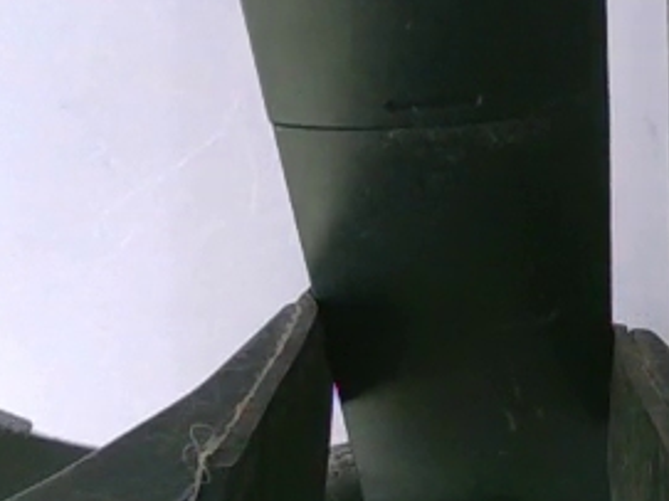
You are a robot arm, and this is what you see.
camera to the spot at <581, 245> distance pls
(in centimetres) 12.7 cm.
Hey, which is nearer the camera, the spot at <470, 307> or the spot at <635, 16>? Pretty sure it's the spot at <470, 307>.
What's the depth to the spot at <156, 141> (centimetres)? Roughly 77.4 cm.
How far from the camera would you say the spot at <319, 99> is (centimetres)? 11.7 cm from the camera.
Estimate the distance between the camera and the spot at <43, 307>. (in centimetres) 77.3 cm from the camera.
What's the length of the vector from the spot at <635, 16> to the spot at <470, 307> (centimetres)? Looks like 72.6 cm.
